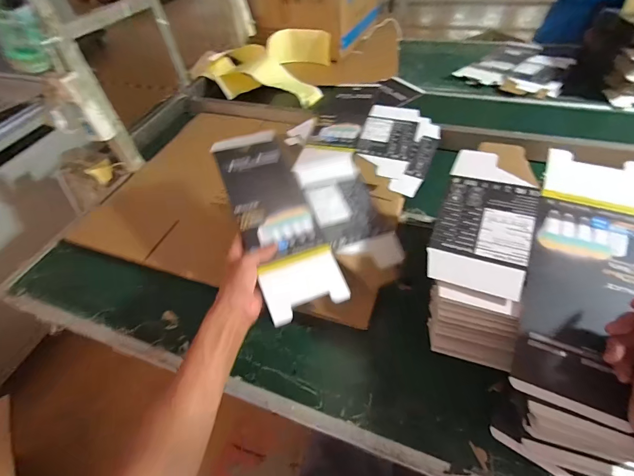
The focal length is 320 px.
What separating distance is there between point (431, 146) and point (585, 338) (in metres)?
0.478

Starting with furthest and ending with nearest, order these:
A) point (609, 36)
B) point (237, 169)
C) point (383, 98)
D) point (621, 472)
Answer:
1. point (609, 36)
2. point (383, 98)
3. point (237, 169)
4. point (621, 472)

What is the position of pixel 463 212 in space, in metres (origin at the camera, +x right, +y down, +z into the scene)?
(0.204, -0.035, 0.451)

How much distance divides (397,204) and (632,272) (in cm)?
35.5

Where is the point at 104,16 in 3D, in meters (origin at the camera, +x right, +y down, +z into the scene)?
(-0.451, -0.471, 0.687)

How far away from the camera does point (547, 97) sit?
2.913 ft

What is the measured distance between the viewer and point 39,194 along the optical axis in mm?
1128

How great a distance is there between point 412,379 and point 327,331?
0.136 metres

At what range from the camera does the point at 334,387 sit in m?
0.457

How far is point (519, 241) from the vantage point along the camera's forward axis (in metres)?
0.413

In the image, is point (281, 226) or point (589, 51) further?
point (589, 51)

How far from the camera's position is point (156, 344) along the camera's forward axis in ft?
1.703

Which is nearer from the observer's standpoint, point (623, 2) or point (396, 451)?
point (396, 451)

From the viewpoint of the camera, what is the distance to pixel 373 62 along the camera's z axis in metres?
1.132

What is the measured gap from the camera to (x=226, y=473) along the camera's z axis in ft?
3.242

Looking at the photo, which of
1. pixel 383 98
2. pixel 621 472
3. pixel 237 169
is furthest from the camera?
pixel 383 98

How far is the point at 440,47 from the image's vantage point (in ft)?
3.779

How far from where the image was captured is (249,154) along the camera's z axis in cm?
57.7

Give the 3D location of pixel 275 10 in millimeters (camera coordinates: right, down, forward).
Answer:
(-135, -736, 1049)

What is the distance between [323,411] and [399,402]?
104mm

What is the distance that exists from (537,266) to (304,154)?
1.550ft

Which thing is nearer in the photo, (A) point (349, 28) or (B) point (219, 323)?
(B) point (219, 323)

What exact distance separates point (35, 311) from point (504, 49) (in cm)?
143.3
